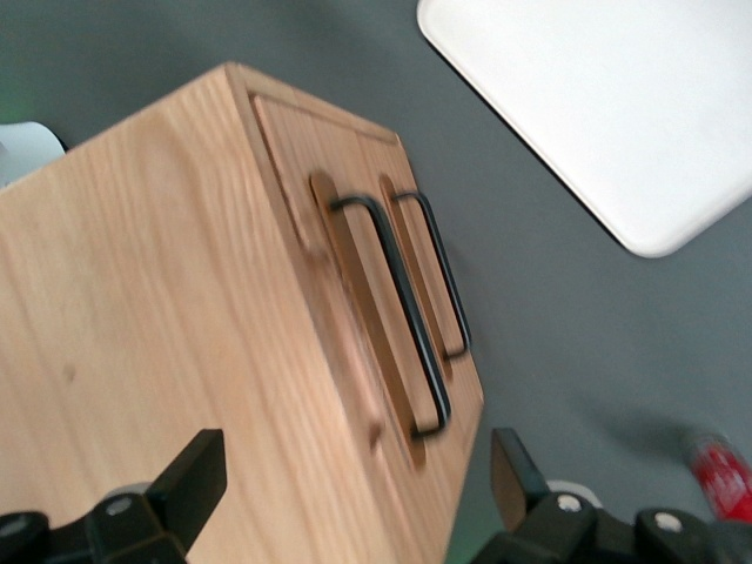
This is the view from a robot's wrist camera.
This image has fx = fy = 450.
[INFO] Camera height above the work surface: 0.542 m
